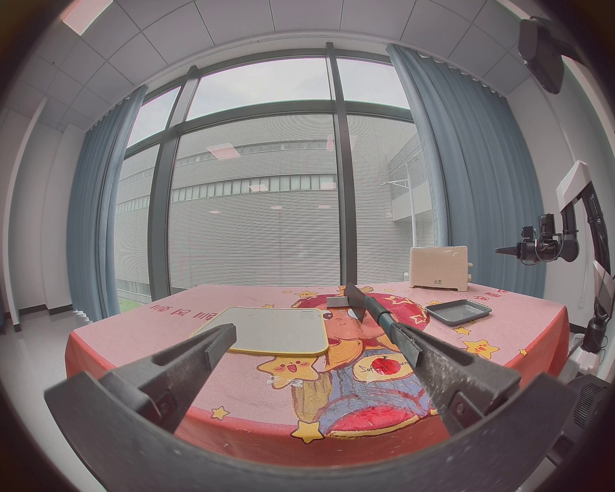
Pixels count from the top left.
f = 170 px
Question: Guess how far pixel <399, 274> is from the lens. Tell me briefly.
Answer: Measured from the camera, pixel <399, 274> is 1038 mm away.

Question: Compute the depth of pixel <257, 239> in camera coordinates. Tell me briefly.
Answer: The distance between the lens and pixel <257, 239> is 1099 mm.

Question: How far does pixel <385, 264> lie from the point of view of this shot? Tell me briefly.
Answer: From the lens, pixel <385, 264> is about 1040 mm away.

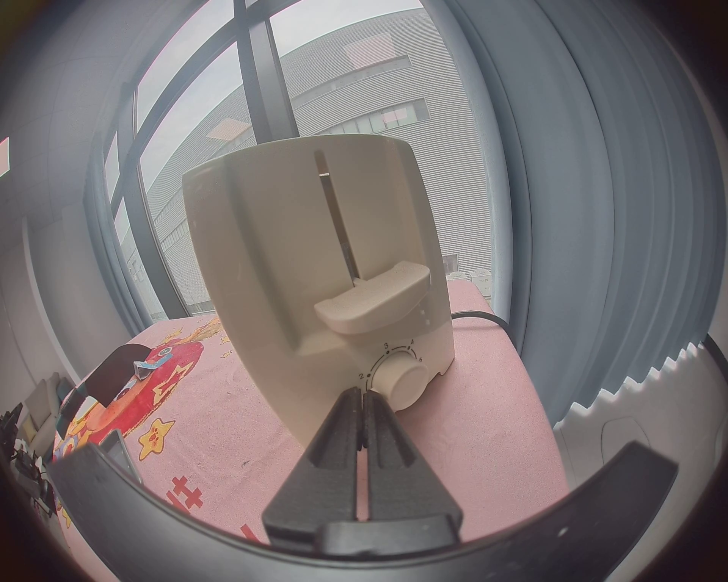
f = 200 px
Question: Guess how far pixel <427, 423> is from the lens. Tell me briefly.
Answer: Measured from the camera, pixel <427, 423> is 104 mm away.

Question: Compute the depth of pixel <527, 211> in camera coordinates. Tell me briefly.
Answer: The distance between the lens and pixel <527, 211> is 307 mm.

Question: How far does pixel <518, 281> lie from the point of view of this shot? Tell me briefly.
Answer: From the lens, pixel <518, 281> is about 378 mm away.

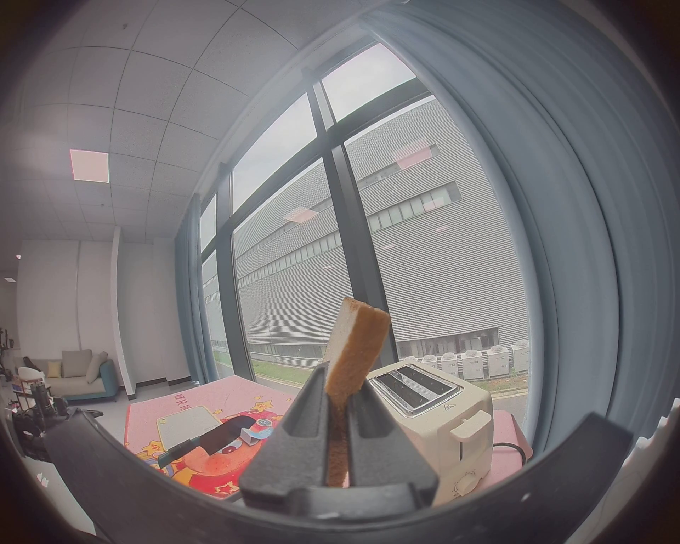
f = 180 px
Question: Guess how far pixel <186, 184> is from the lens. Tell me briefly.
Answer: Measured from the camera, pixel <186, 184> is 1855 mm away.

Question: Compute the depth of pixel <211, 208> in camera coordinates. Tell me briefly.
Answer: The distance between the lens and pixel <211, 208> is 2001 mm.

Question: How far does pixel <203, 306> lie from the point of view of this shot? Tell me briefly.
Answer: From the lens, pixel <203, 306> is about 1883 mm away.

